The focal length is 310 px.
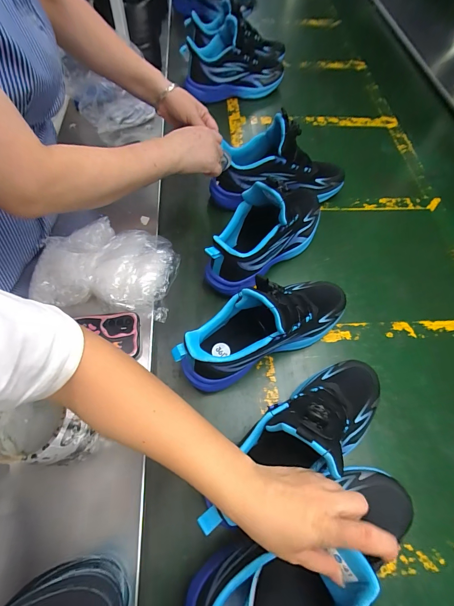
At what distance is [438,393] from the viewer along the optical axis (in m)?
0.486

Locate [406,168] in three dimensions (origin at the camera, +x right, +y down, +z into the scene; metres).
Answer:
(0.453, -0.340, 0.770)

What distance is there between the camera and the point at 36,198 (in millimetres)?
315

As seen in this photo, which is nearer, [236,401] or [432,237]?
[236,401]

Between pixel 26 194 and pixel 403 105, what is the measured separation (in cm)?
118.0

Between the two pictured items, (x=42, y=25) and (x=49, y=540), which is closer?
(x=42, y=25)

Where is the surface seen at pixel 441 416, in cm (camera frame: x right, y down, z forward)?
(32.7, 17.4, 46.7)

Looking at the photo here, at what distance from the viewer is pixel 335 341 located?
0.515 m

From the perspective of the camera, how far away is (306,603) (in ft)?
0.943

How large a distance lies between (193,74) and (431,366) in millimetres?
872

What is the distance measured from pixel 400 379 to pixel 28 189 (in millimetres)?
565

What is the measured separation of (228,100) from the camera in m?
0.847

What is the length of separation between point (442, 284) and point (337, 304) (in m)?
0.265

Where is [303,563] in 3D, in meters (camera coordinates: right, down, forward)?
(0.063, 0.213, 0.250)

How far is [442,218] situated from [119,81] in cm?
70.9

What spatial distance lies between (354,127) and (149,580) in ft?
3.431

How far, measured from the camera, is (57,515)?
456 mm

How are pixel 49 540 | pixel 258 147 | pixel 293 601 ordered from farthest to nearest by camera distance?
pixel 258 147
pixel 49 540
pixel 293 601

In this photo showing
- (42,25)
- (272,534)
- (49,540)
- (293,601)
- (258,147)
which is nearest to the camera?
(272,534)

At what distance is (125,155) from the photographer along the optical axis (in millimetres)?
383

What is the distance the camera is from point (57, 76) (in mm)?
383

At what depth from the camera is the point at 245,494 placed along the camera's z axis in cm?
25.1

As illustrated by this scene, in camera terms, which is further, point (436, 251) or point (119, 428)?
point (436, 251)
